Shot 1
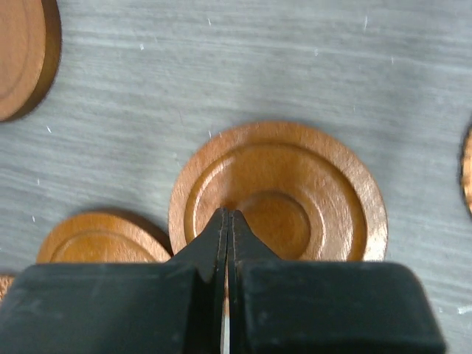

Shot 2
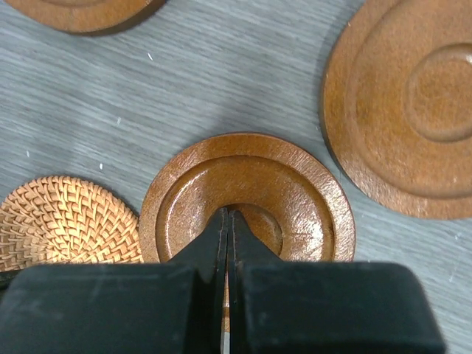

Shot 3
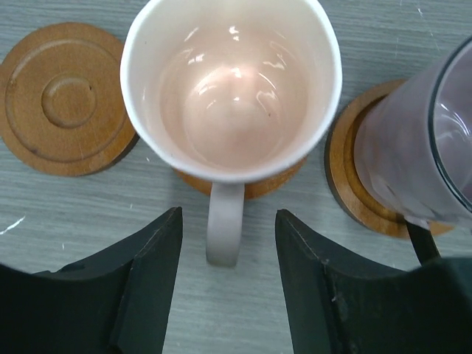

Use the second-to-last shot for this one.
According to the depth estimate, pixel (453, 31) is 11.5 cm from the camera.
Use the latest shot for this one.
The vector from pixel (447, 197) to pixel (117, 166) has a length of 19.5 cm.
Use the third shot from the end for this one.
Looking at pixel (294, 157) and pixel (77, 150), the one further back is pixel (77, 150).
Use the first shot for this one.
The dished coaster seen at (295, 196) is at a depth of 14.0 cm.
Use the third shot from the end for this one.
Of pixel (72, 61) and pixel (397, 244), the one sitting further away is pixel (72, 61).
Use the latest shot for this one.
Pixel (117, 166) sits 21.0 cm from the camera.
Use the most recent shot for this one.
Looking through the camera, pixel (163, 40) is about 12.1 cm away.
